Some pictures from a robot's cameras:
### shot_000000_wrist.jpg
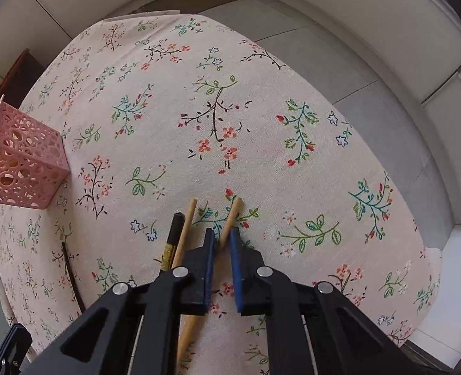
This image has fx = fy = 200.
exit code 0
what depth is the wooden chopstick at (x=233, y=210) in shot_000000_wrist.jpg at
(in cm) 12.6
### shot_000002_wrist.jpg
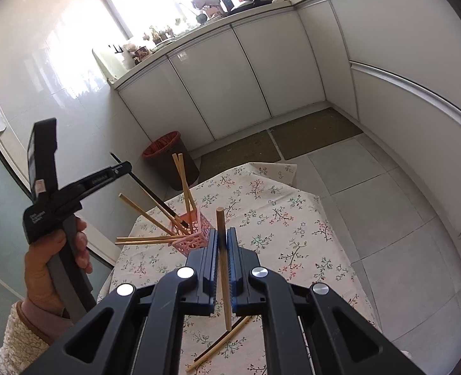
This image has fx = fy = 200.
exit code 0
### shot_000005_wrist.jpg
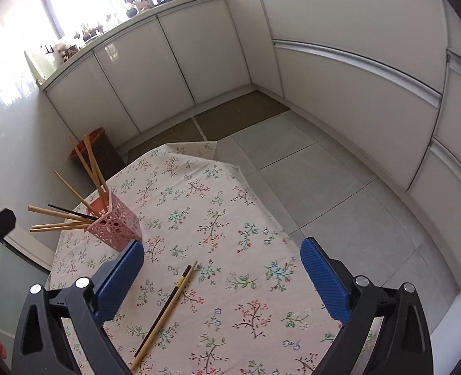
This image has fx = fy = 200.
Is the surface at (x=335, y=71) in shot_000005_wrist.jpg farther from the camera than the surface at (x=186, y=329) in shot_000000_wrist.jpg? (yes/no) yes
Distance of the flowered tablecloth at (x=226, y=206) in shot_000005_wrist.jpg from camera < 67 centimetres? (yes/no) yes
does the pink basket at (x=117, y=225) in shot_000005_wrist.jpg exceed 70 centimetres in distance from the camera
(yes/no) no
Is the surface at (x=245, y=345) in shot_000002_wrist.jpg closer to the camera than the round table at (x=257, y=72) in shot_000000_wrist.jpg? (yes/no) no
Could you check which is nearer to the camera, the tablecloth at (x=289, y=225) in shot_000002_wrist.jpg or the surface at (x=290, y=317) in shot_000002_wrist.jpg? surface at (x=290, y=317) in shot_000002_wrist.jpg
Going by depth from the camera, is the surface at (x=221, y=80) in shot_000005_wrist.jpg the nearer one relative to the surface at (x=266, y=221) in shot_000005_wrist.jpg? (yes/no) no
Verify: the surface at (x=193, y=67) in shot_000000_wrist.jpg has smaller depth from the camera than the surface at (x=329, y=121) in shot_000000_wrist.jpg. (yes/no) no
